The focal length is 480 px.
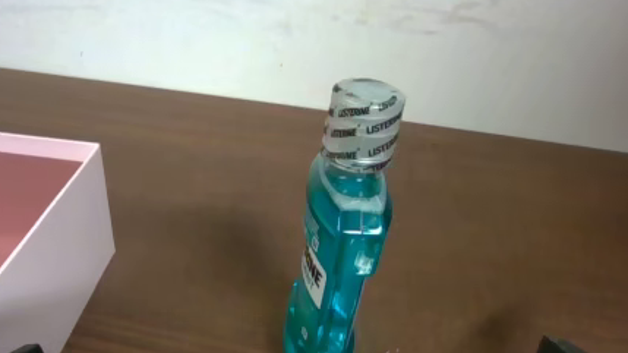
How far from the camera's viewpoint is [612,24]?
0.56 meters

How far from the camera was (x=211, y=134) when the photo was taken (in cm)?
53.8

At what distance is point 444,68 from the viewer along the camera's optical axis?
1.969 feet

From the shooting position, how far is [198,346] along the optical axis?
0.951 feet

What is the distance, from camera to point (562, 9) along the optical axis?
1.838ft

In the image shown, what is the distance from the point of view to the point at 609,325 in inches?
14.12

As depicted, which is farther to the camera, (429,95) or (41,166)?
(429,95)

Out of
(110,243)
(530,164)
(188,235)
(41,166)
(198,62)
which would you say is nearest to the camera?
(41,166)

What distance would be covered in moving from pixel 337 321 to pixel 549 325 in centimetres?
19.8

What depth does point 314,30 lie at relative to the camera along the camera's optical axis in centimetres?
58.5

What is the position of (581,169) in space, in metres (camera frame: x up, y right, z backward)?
(0.008, 0.314, -0.583)

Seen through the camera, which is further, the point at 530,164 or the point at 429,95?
the point at 429,95

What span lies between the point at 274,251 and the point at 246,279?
3.9 centimetres

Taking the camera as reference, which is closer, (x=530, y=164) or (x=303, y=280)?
(x=303, y=280)

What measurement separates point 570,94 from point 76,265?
0.58m

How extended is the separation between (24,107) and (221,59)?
9.60 inches

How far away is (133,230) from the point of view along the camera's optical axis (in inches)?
14.82

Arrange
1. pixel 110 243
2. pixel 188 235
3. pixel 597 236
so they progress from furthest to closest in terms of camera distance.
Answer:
pixel 597 236
pixel 188 235
pixel 110 243

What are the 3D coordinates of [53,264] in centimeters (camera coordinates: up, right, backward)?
(-5.0, -15.0, -25.9)

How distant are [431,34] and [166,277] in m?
0.42

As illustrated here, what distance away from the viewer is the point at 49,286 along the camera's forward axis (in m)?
0.26

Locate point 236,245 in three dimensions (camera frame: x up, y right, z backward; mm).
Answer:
(-56, -63, -379)

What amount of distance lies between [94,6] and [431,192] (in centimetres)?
46.3
